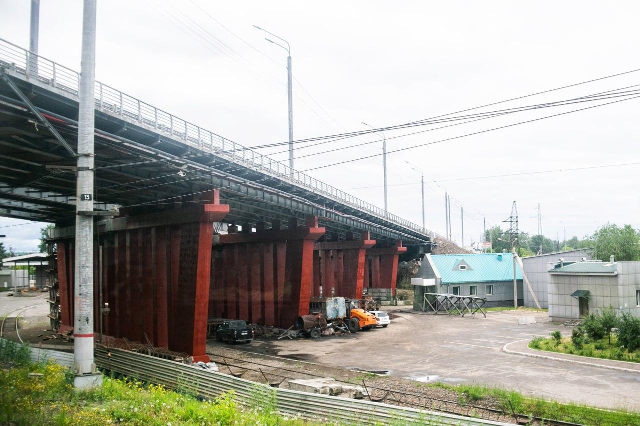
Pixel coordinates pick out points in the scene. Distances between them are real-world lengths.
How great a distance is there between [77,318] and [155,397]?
4548 millimetres

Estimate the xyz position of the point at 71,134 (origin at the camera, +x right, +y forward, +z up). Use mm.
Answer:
(-11644, 23359, 3706)

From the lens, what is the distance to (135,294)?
3684 centimetres

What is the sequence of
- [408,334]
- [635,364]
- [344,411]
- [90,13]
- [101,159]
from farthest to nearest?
1. [408,334]
2. [101,159]
3. [635,364]
4. [90,13]
5. [344,411]

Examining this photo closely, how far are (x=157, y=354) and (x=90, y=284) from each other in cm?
1251

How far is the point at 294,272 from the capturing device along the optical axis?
149ft

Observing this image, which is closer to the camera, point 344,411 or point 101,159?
point 344,411

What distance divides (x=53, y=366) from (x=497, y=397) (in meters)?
16.0

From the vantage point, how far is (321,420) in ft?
47.3

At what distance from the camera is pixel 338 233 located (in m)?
70.7

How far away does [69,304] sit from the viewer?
2013 inches

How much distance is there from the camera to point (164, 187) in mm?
33750

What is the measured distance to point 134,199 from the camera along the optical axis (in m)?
38.0

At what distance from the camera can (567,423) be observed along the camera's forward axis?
50.4 ft

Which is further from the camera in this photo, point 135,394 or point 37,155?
point 37,155

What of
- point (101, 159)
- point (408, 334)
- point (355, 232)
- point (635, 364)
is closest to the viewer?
point (635, 364)

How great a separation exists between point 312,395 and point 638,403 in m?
11.6

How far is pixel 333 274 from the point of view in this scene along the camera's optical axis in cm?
7150

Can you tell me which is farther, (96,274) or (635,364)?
(96,274)

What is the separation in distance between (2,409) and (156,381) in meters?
7.95

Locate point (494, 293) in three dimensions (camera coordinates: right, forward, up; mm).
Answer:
(21868, 62500, -10103)

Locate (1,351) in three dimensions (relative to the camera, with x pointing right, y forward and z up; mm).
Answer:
(-14001, 21875, -6106)

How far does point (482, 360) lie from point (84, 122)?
22.6 m
